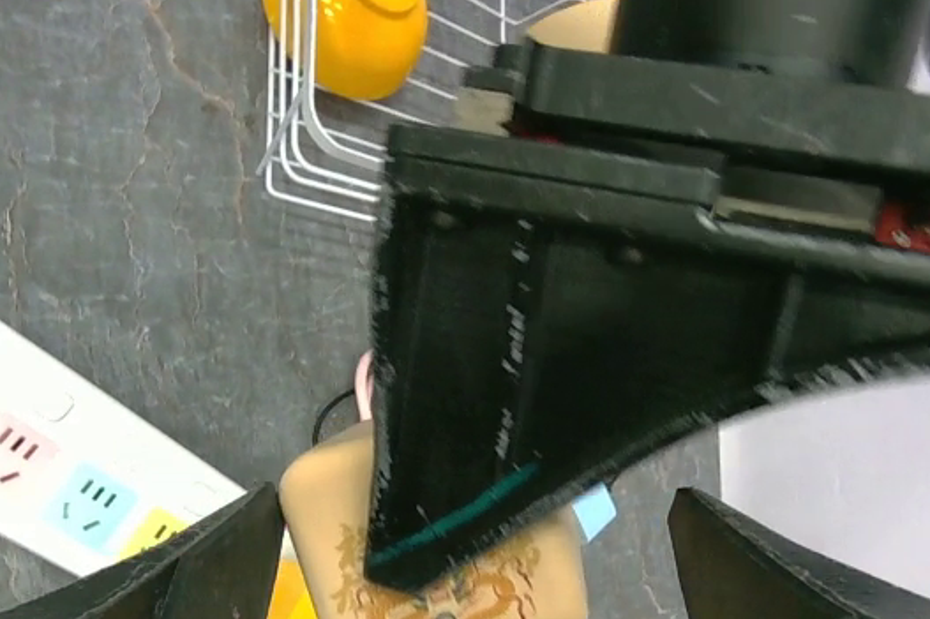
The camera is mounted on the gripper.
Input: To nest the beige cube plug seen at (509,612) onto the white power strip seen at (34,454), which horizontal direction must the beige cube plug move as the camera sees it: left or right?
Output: left
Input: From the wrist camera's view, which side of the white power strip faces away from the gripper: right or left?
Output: left
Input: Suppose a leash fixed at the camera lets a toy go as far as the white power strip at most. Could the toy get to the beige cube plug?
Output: yes
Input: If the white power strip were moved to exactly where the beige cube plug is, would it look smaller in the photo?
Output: no
